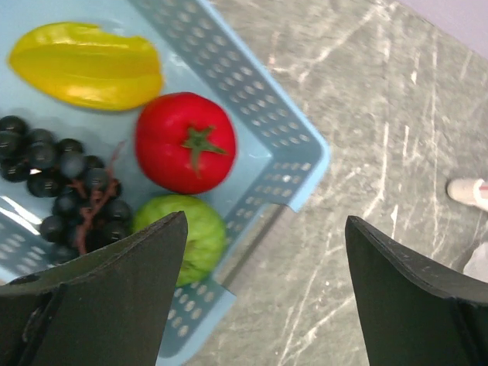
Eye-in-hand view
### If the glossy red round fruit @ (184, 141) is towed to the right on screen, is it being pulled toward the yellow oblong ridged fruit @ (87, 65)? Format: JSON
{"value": "no"}

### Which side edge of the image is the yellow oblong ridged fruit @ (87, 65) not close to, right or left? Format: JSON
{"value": "right"}

